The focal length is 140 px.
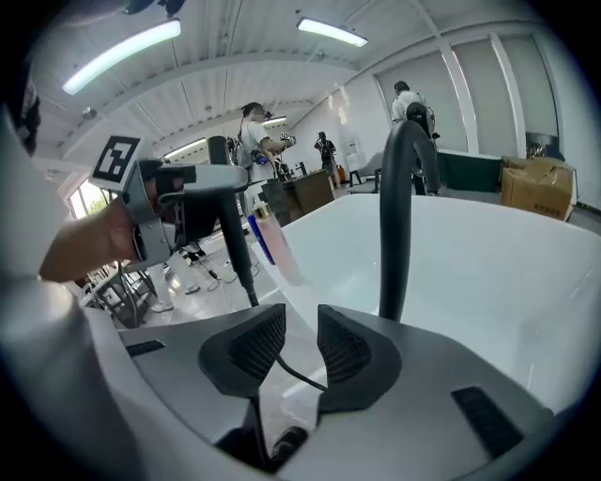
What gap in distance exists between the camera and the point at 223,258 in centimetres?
218.5

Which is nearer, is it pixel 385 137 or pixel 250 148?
pixel 250 148

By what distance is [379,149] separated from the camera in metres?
2.842

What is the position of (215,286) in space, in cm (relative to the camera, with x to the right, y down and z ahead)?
(-105.6, 62.5, 154.3)

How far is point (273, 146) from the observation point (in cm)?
117.2

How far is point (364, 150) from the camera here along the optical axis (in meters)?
3.189

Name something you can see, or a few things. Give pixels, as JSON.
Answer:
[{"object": "thin hose", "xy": [299, 373]}]

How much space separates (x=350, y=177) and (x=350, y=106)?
9.148 feet

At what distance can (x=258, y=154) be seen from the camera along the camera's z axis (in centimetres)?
116.9

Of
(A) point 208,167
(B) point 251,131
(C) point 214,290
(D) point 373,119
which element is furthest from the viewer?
(D) point 373,119

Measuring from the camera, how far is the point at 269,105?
3018 mm

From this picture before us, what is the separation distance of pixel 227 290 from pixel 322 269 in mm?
1165

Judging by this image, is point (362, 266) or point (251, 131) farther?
point (251, 131)

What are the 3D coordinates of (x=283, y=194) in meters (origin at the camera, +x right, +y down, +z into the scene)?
(-0.187, -0.414, 1.420)

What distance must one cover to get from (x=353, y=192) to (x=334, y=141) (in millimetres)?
3270

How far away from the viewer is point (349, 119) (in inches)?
118.61

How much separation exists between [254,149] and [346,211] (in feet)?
3.285

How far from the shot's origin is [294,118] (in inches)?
165.40
